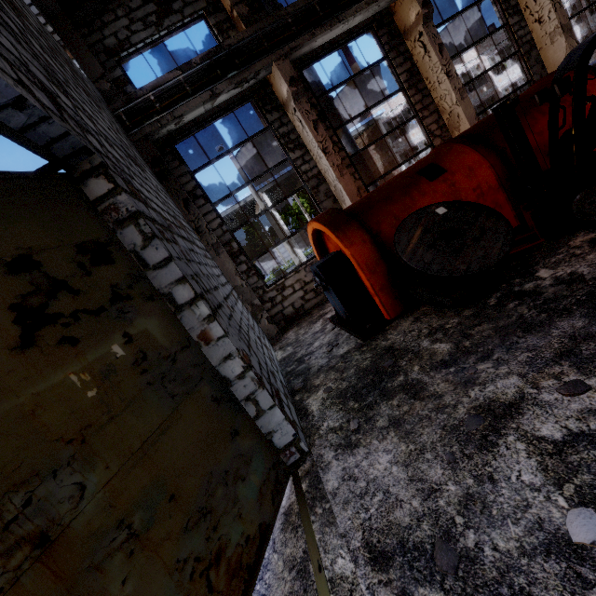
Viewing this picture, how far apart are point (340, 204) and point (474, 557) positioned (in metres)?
9.12

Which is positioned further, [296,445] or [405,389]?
[405,389]

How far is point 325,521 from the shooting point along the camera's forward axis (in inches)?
104

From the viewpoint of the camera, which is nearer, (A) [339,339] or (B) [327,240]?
(A) [339,339]

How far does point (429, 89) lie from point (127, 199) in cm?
1093

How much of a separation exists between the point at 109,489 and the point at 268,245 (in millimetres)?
55697

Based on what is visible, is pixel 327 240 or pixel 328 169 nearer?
pixel 327 240

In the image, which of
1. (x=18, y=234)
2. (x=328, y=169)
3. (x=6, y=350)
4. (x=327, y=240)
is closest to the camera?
(x=6, y=350)

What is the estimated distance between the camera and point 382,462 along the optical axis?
288cm

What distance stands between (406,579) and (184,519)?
1599 mm

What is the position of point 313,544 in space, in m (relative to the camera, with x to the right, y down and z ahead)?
(0.13, 2.07, 2.50)

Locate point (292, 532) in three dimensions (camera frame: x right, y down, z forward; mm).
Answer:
(-48, 2181, 2775)

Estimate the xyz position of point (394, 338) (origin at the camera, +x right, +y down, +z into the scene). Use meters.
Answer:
(1.58, 0.67, 4.89)

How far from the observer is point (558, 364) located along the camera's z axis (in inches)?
105

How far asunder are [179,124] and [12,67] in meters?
6.91

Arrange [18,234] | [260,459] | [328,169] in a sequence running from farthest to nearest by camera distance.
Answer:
[328,169], [260,459], [18,234]

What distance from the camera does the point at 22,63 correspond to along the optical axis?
7.82 feet

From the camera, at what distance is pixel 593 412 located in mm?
2143

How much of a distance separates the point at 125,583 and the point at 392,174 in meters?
35.6

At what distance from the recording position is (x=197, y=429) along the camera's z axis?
106 inches

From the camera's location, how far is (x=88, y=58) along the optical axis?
7.70 metres

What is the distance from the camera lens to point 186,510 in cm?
229

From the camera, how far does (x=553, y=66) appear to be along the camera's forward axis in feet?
33.9
